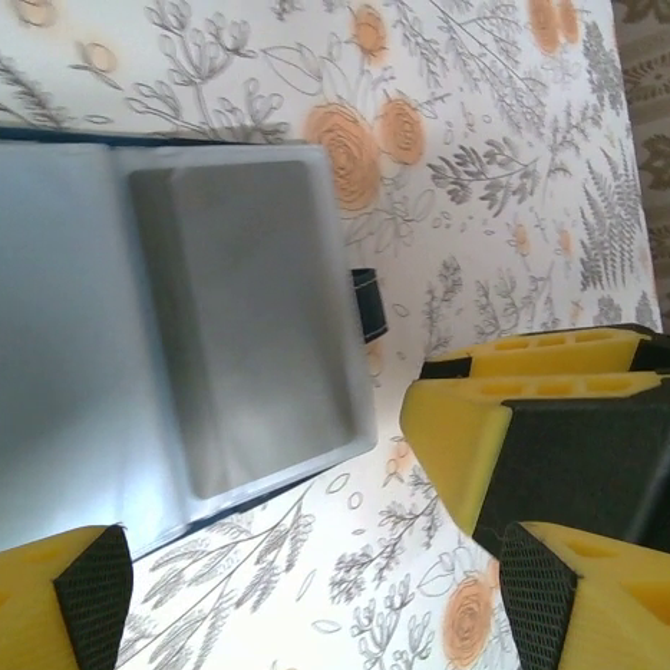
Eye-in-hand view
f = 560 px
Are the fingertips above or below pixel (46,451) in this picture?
The fingertips appear below pixel (46,451) in the picture.
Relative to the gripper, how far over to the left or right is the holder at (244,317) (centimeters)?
Maybe 2 cm left.
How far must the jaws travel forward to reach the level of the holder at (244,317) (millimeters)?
70 mm more.
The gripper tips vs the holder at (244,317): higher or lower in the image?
The gripper tips are lower in the image.
